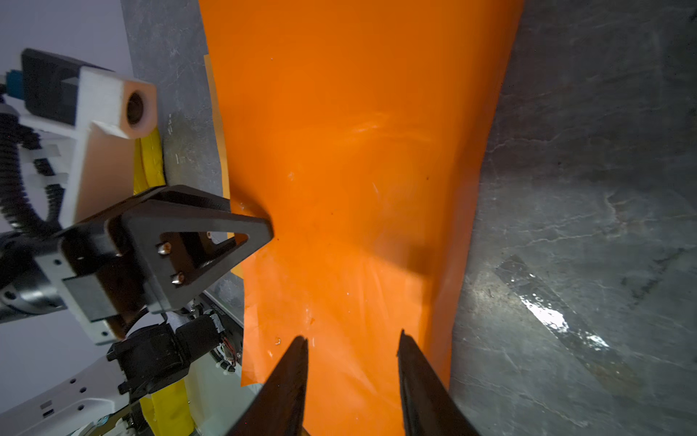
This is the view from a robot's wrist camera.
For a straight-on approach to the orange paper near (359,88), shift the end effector 0 cm right and 8 cm up.
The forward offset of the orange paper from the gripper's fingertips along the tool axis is 7 cm.
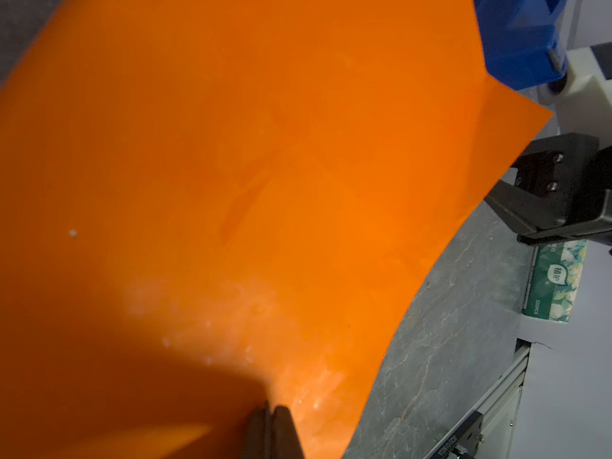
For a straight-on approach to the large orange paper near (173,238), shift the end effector 2 cm left and 6 cm up.
